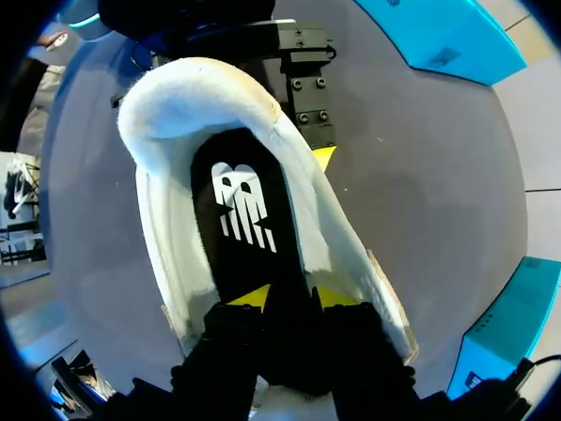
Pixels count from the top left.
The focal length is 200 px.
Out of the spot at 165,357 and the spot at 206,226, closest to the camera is the spot at 206,226.
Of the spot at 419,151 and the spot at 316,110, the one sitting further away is the spot at 419,151.
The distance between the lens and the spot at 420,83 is 16 cm.
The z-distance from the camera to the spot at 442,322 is 16 cm.
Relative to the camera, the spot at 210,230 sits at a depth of 11 cm.
